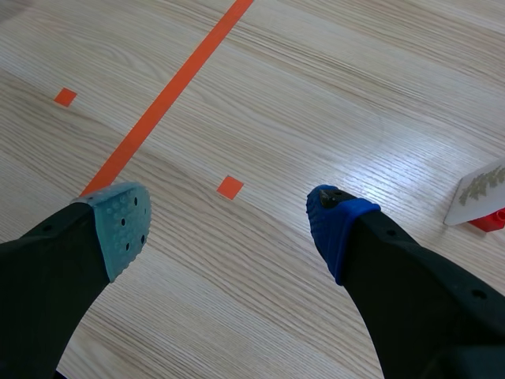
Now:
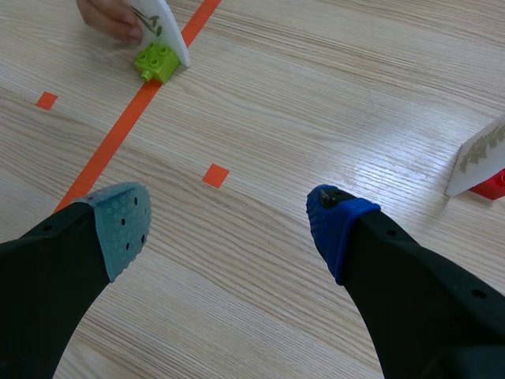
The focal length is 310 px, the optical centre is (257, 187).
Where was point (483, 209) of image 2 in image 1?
[477, 240]
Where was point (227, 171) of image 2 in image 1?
[242, 184]
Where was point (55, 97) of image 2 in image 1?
[74, 94]
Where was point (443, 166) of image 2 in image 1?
[443, 196]
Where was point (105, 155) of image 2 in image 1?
[122, 157]
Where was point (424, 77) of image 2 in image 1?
[432, 109]
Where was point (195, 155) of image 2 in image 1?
[211, 166]
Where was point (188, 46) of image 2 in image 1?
[209, 55]
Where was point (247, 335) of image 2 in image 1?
[252, 342]
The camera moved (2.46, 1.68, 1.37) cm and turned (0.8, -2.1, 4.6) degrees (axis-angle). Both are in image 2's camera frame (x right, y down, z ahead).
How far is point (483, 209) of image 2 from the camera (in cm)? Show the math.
In image 1: (477, 240)
Lens distortion: small
Corrected for the turn = (477, 240) rotated by (-0.8, 2.1, -4.6) degrees = (499, 227)
Parallax in y = 227 - 209 = 18 px
Pixels from centre = 227 - 187 = 40 px
Depth = (focal length * move down - pixels from centre * move ahead) / parallax = (310 * 1.68 - 40 * 1.37) / 18 = (520.8 - 54.8) / 18 = 466 / 18 = 25.9 cm
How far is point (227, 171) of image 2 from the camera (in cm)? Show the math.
In image 1: (242, 184)
Lens distortion: small
Corrected for the turn = (242, 184) rotated by (-0.8, 2.1, -4.6) degrees = (253, 189)
Parallax in x = 253 - 227 = 26 px
Pixels from centre = 253 - 257 = -4 px
Depth = (focal length * move right - pixels from centre * move ahead) / parallax = (310 * 2.46 - (-4) * 1.37) / 26 = (762.6 - (-5.48)) / 26 = 768.08 / 26 = 29.5 cm
